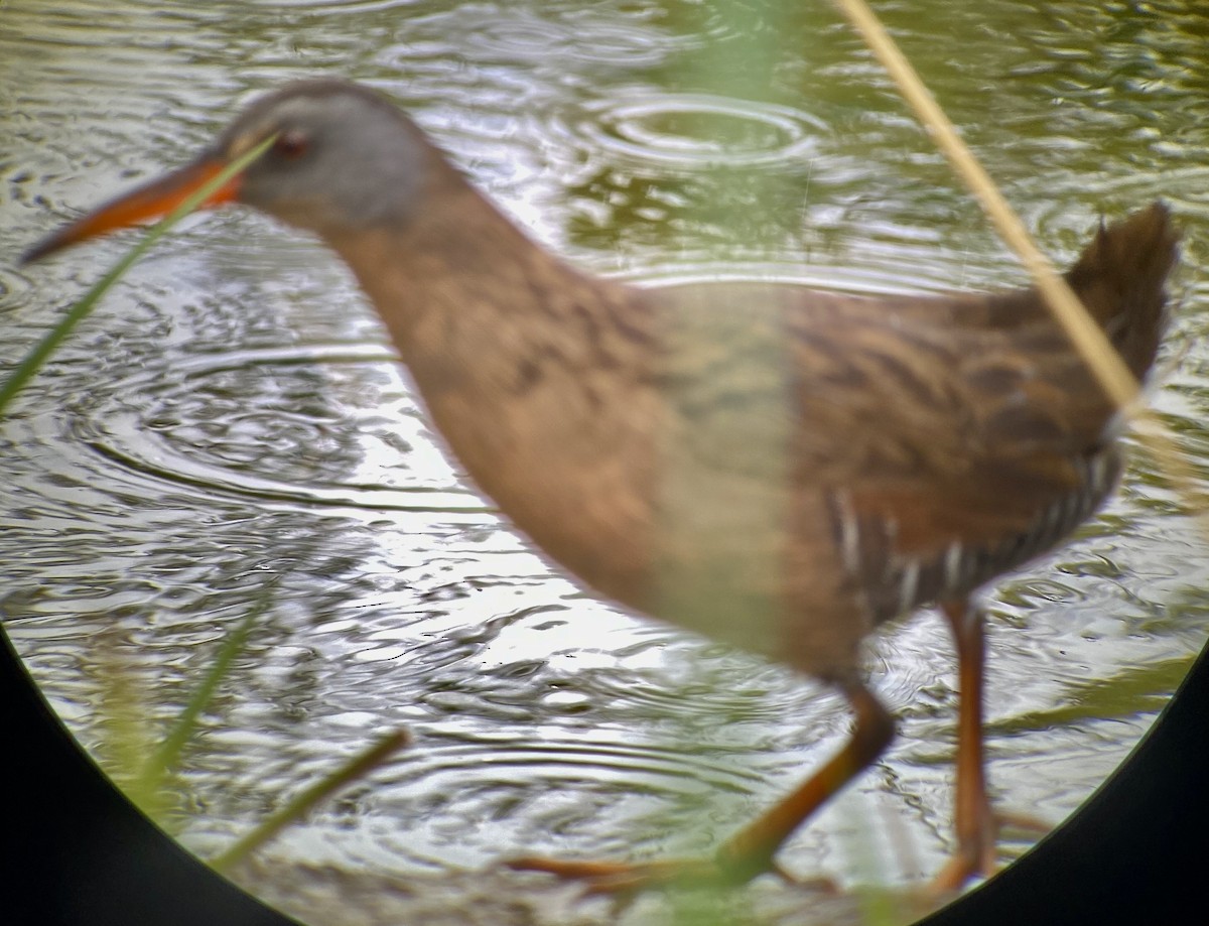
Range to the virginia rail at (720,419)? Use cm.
~30.6 centimetres.
